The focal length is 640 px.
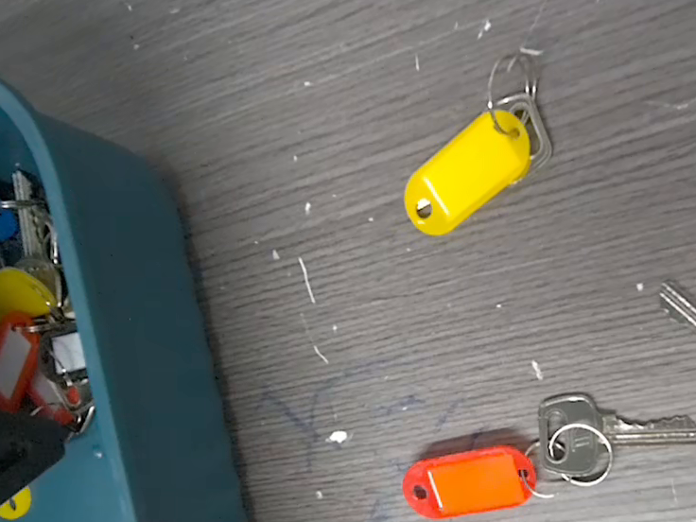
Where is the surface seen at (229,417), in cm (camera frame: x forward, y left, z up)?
(27.5, 4.6, -6.1)

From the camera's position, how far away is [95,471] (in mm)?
304

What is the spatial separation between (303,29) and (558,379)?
0.501 ft

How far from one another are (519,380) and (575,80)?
95 mm

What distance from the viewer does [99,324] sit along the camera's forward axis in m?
0.214

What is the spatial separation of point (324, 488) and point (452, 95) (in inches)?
5.73

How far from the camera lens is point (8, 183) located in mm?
310

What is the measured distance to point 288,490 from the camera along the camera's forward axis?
0.260 meters

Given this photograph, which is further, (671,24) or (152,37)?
(152,37)

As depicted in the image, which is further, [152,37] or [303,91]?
[152,37]

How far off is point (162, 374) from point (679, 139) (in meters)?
0.185

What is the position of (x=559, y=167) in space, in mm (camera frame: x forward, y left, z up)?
(207, -70, 29)

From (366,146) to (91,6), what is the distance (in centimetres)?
14.1

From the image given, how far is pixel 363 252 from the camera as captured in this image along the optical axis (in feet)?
0.805

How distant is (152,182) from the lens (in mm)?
271

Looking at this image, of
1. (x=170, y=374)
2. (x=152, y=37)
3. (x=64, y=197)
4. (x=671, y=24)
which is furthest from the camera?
(x=152, y=37)

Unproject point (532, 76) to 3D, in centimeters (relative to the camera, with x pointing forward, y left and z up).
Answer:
(21.3, -6.2, 5.7)

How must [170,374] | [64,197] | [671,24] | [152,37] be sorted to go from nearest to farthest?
[671,24] → [64,197] → [170,374] → [152,37]

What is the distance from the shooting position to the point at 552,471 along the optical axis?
203 mm

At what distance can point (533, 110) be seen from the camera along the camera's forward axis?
0.692 feet

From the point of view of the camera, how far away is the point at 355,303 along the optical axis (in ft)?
0.809

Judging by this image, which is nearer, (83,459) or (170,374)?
(170,374)

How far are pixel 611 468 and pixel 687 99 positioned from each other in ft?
0.372
